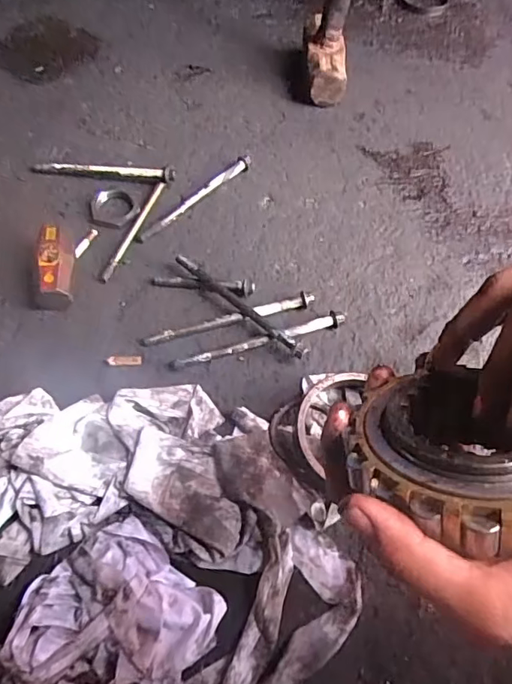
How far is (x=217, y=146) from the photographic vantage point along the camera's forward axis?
0.72m

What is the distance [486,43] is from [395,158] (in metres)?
0.35

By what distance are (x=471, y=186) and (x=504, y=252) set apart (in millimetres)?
120

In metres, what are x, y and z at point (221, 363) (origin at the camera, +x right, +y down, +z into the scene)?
(-0.038, 0.024, 0.550)

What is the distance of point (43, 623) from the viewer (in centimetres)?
38.6

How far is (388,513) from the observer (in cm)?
19.4

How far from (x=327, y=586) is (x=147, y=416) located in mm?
235

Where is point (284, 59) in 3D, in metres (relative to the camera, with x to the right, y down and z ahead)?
(0.047, -0.466, 0.827)

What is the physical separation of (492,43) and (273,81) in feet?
1.33

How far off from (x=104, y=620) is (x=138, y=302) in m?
0.33

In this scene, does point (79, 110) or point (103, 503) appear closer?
point (103, 503)

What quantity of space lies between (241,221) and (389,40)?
0.50 m

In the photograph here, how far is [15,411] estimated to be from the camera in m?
0.49

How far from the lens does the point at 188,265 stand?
0.59 meters

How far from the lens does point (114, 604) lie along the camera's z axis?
389 millimetres

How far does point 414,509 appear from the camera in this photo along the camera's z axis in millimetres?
198

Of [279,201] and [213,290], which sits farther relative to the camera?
[279,201]

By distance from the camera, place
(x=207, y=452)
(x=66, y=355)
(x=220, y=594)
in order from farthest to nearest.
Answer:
(x=66, y=355), (x=207, y=452), (x=220, y=594)

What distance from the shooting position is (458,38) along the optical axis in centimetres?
87.6

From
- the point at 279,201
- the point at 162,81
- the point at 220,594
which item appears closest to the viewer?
the point at 220,594

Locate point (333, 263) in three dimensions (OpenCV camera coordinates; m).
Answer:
(0.098, -0.099, 0.631)

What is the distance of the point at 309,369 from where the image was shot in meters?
0.55

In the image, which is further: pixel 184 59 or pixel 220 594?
pixel 184 59
